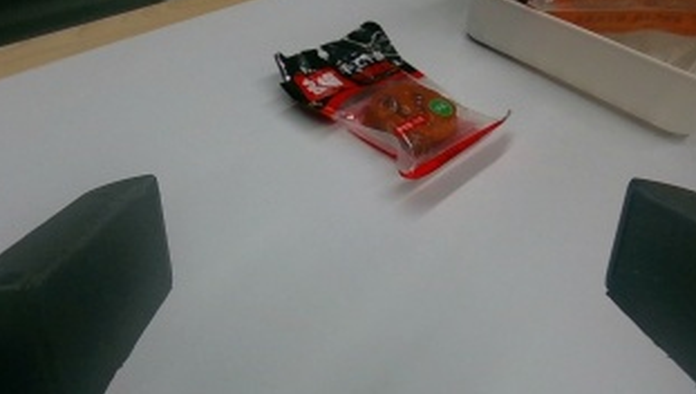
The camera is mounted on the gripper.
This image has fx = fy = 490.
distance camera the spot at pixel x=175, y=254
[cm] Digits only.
25.0
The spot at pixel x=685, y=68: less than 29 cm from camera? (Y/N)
N.
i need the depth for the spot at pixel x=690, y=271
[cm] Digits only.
7.6
